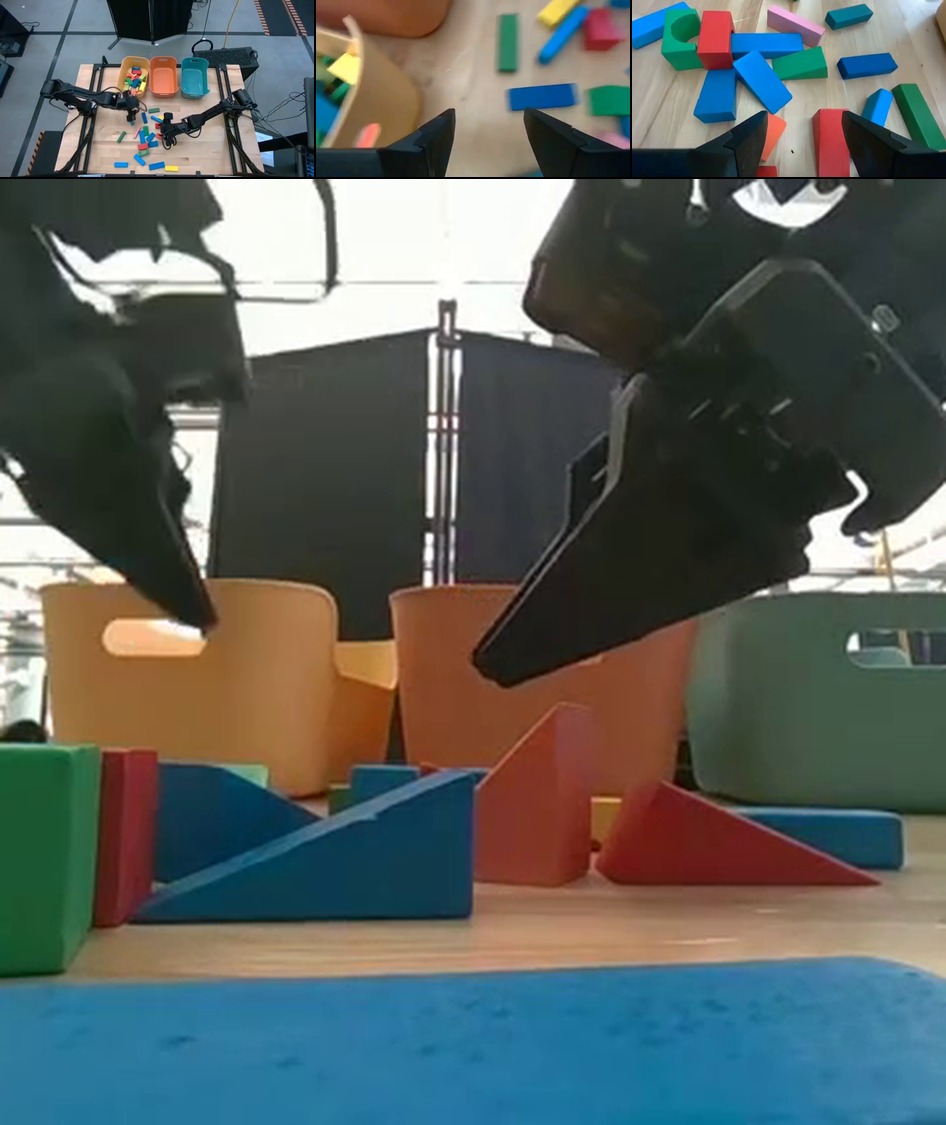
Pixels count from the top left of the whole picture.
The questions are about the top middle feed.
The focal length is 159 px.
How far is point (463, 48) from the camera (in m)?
0.21
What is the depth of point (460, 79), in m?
0.20
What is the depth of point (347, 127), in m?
0.10
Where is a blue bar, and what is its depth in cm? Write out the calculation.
Position in the image: (541, 96)
Edge pixels: (507, 99), (576, 94)
Apparent size = sqrt((576 - 507)**2 + (99 - 94)**2) = 69 px
Physical size ~ 7.3 cm
Depth = focal length * physical size / apparent size = 159 * 7.3 / 69 = 16.8 cm
